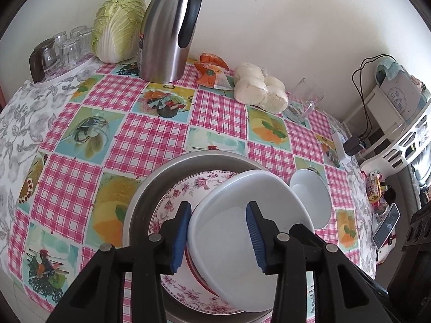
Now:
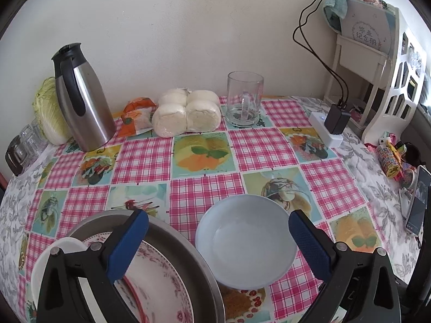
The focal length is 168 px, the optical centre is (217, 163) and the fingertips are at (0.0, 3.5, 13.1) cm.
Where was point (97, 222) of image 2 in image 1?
[207, 159]
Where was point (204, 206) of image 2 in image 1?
[272, 169]
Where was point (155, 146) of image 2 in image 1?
[231, 106]
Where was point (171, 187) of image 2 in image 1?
[248, 147]
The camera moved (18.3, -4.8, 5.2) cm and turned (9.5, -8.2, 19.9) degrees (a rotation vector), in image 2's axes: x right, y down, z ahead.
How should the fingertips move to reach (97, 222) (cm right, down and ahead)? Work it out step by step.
Match in image 1: (207, 159)
Lens distortion: too large to triangulate
Depth ≈ 17.0 cm
Right of the camera ≈ -15.7 cm
Down from the camera ≈ 7.8 cm
From the fingertips = (right, down, depth) − fingertips = (-15.7, 7.8, 17.0) − (0.0, 3.5, 13.1) = (-15.7, 4.3, 3.9) cm
If I closed now, would that point be between the fingertips? no
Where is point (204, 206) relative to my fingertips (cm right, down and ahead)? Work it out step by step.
Match in image 1: (272, 169)
Lens distortion: small
With the camera's turn undone = (272, 169) rotated by (-9.5, 8.2, -19.9) degrees = (304, 173)
Parallax in x = 304 − 204 = 100 px
Pixels from centre = 304 − 217 = 87 px
Depth = (focal length × move right − pixels from centre × move ahead) ÷ parallax = (168 × 18.3 − 87 × 5.2) ÷ 100 = (3074.4 − 452.4) ÷ 100 = 2622 ÷ 100 = 26.2 cm
Right of the camera ≈ -2.1 cm
Down from the camera ≈ 6.9 cm
From the fingertips = (right, down, depth) − fingertips = (-2.1, 6.9, 26.2) − (0.0, 3.5, 13.1) = (-2.1, 3.4, 13.1) cm
If I closed now, would that point be between the fingertips? no
